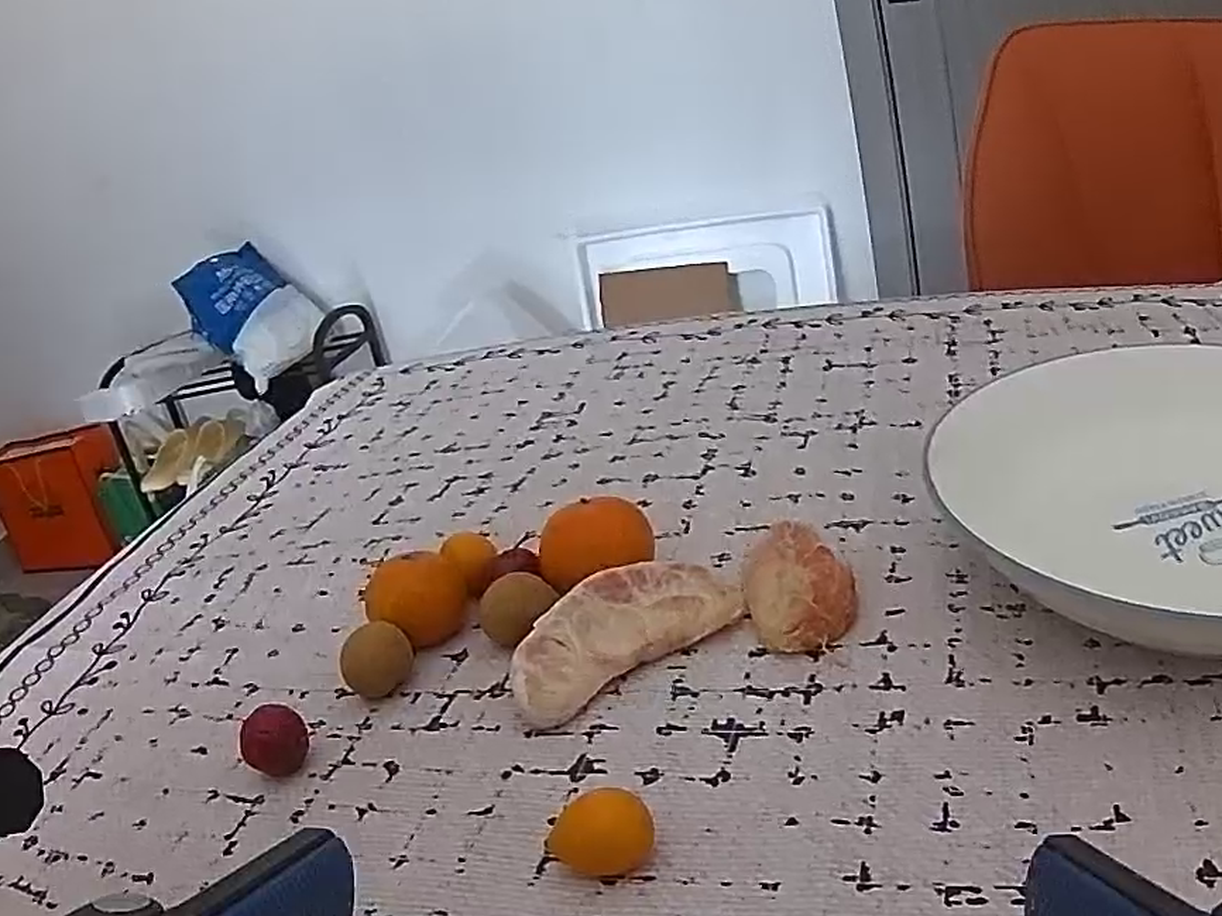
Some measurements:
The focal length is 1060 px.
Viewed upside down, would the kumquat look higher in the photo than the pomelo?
yes

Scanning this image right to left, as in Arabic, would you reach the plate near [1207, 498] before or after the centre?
before

